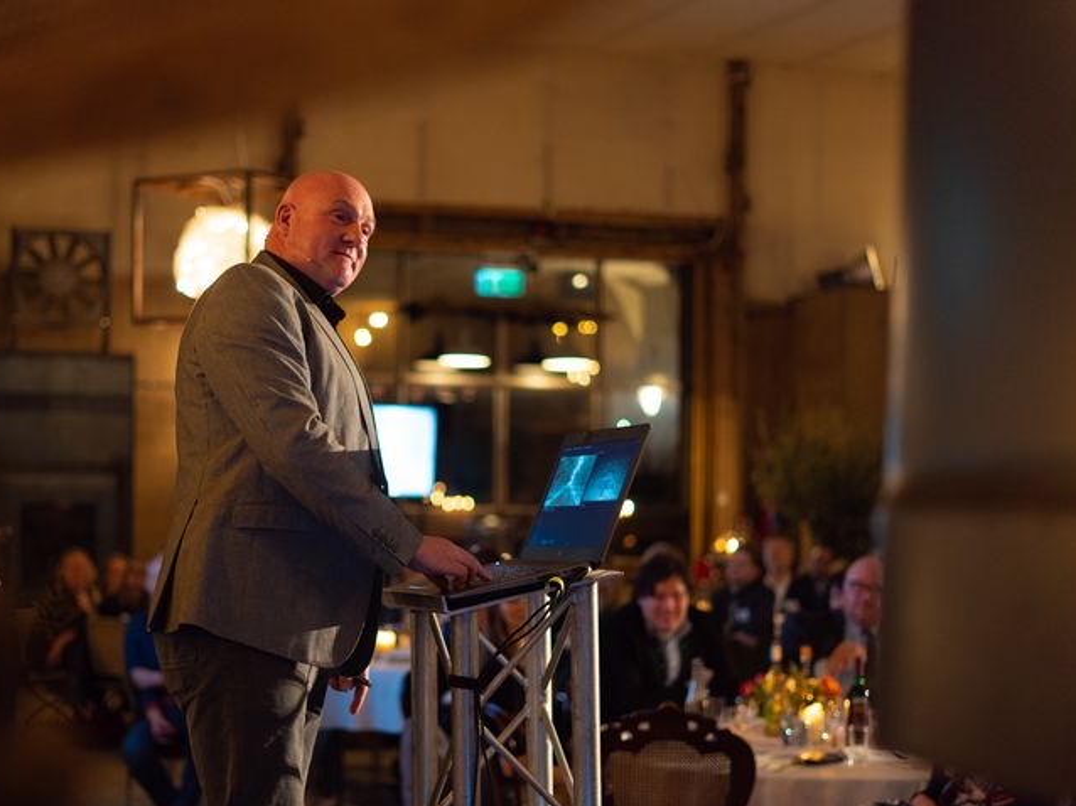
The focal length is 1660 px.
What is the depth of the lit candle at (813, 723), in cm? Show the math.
Edges: (810, 703), (818, 743)
True size ≈ 12.7 cm
Apparent size = sqrt((818 - 810)^2 + (743 - 703)^2) = 41 px
Depth = focal length * true size / apparent size = 1660 * 12.7 / 41 = 514.2 cm
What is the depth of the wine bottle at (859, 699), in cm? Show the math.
Edges: (856, 665), (862, 745)
True size ≈ 24.7 cm
Apparent size = sqrt((862 - 856)^2 + (745 - 665)^2) = 80 px
Depth = focal length * true size / apparent size = 1660 * 24.7 / 80 = 512.5 cm
